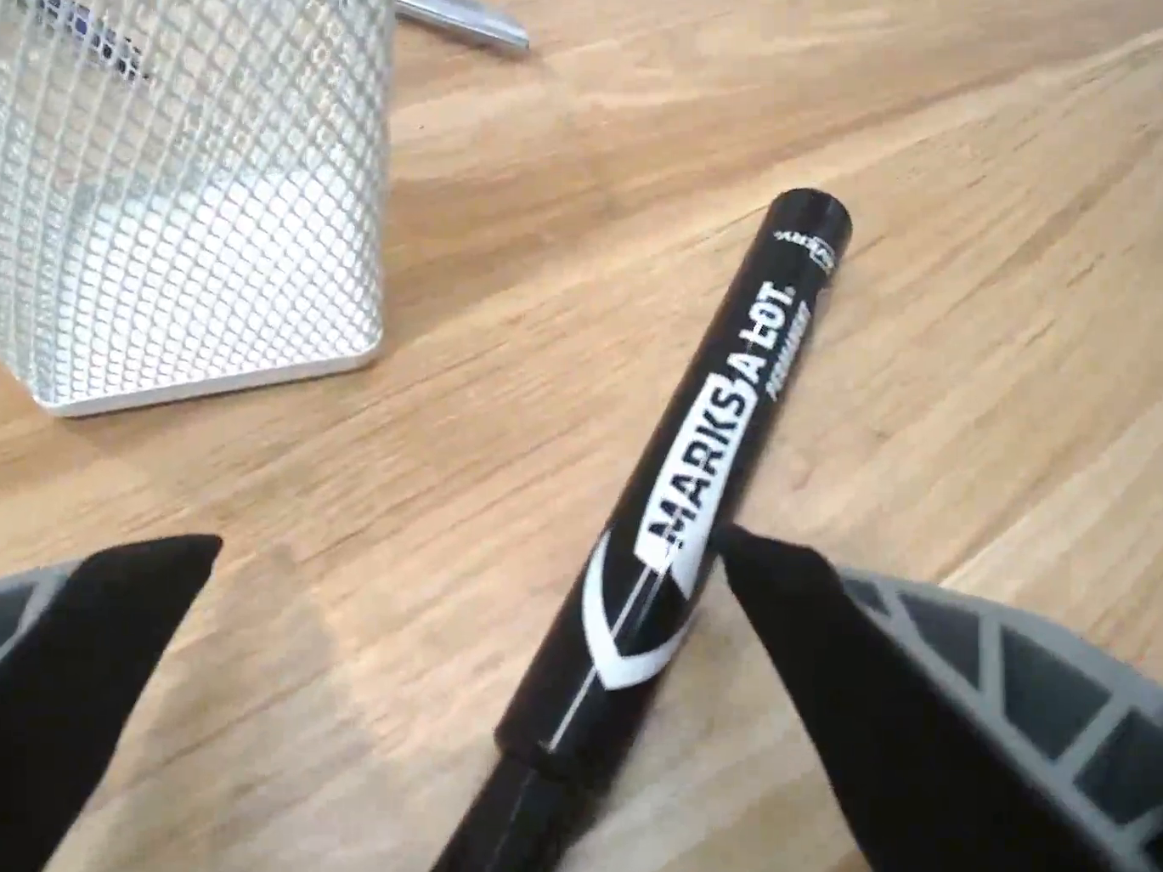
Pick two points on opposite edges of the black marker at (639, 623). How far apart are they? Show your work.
Actual size ≈ 1.8 cm
Opposite edges: (573, 587), (679, 644)
Size in pixels = √((679 − 573)² + (644 − 587)²) = 120 px
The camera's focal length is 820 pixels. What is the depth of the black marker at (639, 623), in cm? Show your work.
Depth = focal length × actual size / size in pixels = 820 × 1.8 / 120 = 12.3 cm
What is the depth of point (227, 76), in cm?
10.5
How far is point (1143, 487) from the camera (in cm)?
14.4
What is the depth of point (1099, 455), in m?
0.149
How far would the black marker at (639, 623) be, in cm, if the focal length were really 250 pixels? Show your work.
Depth = focal length × actual size / size in pixels = 250 × 1.8 / 120 = 3.8 cm
